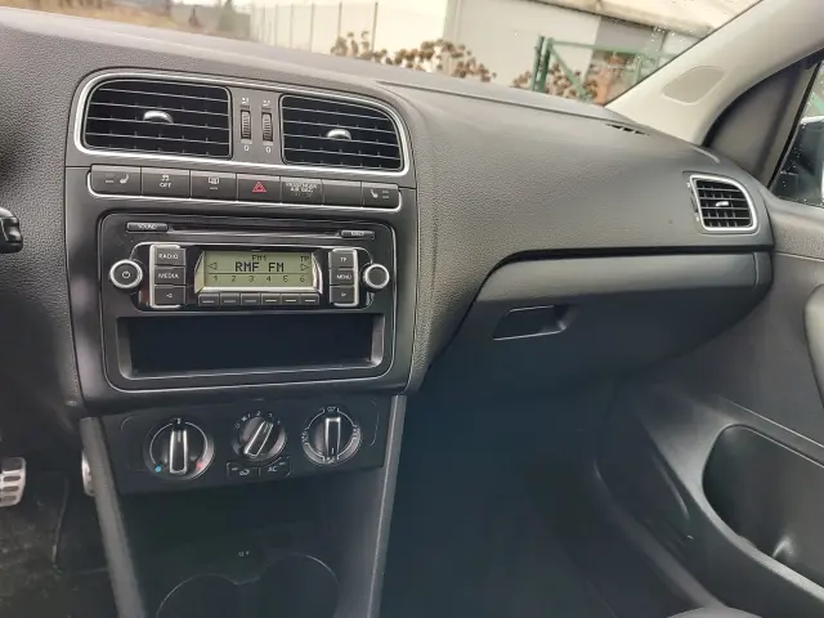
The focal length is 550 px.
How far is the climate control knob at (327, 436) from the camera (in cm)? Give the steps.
Edge pixels: (301, 437), (360, 436)
True size ≈ 5.2 cm
Apparent size = √((360 - 301)² + (437 - 436)²) = 59 px
Distance from the camera = focal length × true size / apparent size = 550 × 5.2 / 59 = 48.5 cm
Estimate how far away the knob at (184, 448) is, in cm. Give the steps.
Edge pixels: (147, 448), (213, 448)
True size ≈ 5.3 cm
Apparent size = 213 - 147 = 66 px
Distance from the camera = focal length × true size / apparent size = 550 × 5.3 / 66 = 44.2 cm
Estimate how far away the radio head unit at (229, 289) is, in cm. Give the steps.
Edge pixels: (99, 300), (394, 300)
True size ≈ 24.3 cm
Apparent size = 394 - 99 = 295 px
Distance from the camera = focal length × true size / apparent size = 550 × 24.3 / 295 = 45.3 cm
